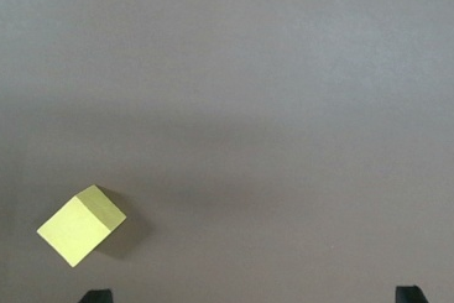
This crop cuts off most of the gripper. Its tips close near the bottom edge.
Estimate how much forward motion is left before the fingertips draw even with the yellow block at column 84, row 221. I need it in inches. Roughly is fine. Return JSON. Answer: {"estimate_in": 15}
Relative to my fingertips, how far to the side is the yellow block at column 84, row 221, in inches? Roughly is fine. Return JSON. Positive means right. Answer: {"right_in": -9}
